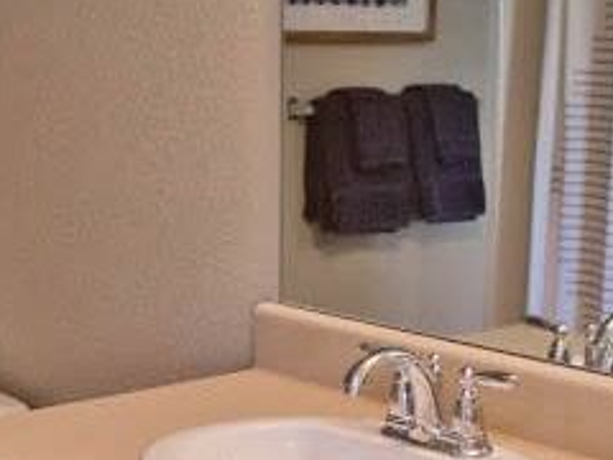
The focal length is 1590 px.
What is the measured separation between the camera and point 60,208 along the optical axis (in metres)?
2.56

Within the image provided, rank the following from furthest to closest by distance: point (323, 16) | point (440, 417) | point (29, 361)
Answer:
point (29, 361), point (323, 16), point (440, 417)

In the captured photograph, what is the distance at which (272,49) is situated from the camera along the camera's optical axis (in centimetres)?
227

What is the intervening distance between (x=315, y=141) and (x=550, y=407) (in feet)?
1.86

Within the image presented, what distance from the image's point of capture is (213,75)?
2301 millimetres

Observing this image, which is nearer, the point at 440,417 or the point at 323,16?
the point at 440,417

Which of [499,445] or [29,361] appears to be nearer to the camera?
[499,445]

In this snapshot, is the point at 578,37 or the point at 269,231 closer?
the point at 578,37

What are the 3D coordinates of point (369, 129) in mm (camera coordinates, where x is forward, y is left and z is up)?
(2247, -87, 141)

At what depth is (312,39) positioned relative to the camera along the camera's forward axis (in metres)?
2.27

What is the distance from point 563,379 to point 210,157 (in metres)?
0.66

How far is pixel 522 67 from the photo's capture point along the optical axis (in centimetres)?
205

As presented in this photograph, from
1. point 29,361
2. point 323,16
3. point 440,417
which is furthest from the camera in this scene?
point 29,361

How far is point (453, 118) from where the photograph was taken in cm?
214

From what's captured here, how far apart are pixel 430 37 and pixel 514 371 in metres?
0.48

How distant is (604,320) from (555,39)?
0.35 metres

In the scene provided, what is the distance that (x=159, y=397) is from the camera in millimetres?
2152

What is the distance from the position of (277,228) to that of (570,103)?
0.51 metres

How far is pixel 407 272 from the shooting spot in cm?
218

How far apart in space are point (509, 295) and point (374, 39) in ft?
1.37

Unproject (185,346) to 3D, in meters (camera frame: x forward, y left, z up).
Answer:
(2.39, 0.18, -0.17)

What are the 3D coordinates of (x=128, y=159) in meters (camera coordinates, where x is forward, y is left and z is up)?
(2.43, 0.27, 0.11)

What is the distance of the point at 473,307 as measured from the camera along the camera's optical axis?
6.86ft
